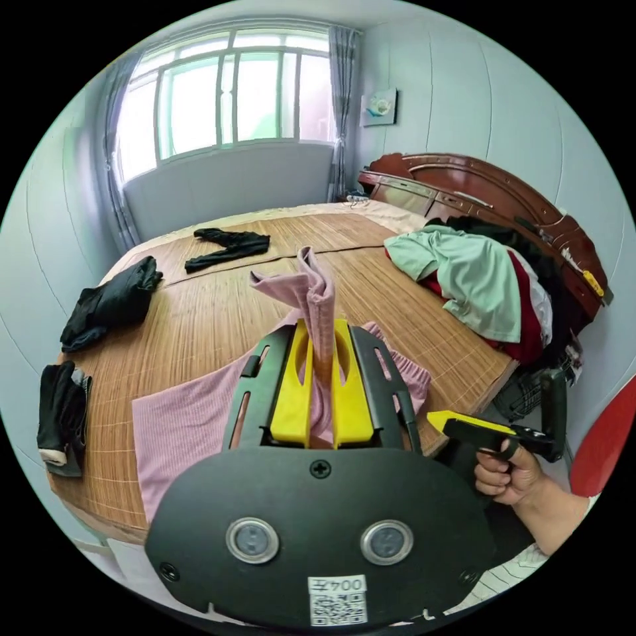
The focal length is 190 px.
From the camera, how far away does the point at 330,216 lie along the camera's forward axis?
1.35 metres

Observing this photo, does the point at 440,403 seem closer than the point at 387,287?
Yes

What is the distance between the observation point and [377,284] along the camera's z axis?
2.223ft

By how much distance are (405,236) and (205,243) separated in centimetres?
114.5

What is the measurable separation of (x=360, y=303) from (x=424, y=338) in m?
0.23

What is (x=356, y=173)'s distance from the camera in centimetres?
209.0

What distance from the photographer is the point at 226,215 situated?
1.94 metres

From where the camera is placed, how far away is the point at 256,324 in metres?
0.51

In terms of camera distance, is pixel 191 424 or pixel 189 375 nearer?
pixel 191 424

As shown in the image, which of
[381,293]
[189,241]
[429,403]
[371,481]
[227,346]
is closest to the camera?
[371,481]

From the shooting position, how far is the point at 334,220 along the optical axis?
126.1 centimetres

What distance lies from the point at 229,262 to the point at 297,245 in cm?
34.6

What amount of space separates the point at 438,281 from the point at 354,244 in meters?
0.49

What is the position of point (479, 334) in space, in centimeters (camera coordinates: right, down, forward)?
(54.7, 3.7, 50.3)

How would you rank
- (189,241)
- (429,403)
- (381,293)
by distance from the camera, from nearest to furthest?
(429,403) → (381,293) → (189,241)

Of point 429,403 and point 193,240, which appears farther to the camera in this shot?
point 193,240

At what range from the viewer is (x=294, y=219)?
125.4 cm

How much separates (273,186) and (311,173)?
0.54m

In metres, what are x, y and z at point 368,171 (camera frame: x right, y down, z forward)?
(0.599, -1.908, 1.828)

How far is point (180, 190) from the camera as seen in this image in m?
1.49

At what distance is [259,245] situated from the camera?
2.767 ft

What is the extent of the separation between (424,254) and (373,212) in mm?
1148

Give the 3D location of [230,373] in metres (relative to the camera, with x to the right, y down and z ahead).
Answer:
(-0.205, 0.113, 0.393)
